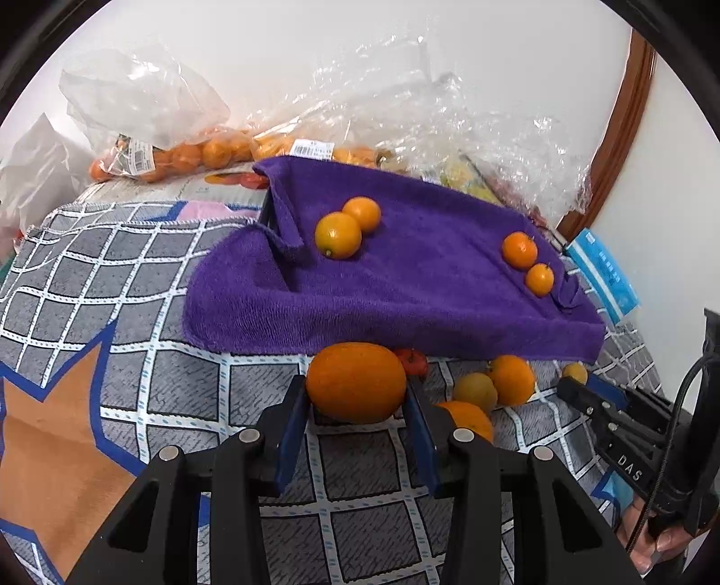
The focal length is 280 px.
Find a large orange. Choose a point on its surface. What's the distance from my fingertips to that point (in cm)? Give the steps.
Where the fingertips would meet: pixel (354, 384), depth ≈ 13.1 cm
Large orange: pixel (353, 382), depth ≈ 10.1 cm
Ahead = object depth - fingertip depth = 10.1 - 13.1 = -3.0 cm
Right of the fingertips ≈ 0.0 cm
Down from the fingertips ≈ -0.9 cm
Straight-line distance = √(ahead² + right² + down²) = √((-3.0)² + 0.0² + (-0.9)²) = 3.1 cm
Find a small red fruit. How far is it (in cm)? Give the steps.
Location: (413, 360)
Opposite edges: (406, 348), (423, 379)
Size in the image = √((423 - 406)² + (379 - 348)²) = 35 px
Physical size ≈ 1.9 cm
Distance from the camera = focal length × physical size / size in the image = 280 × 1.9 / 35 = 15.2 cm
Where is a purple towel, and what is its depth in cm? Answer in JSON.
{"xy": [428, 283], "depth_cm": 21.1}
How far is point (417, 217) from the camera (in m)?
0.287
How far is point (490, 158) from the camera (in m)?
0.315
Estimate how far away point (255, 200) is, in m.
0.243
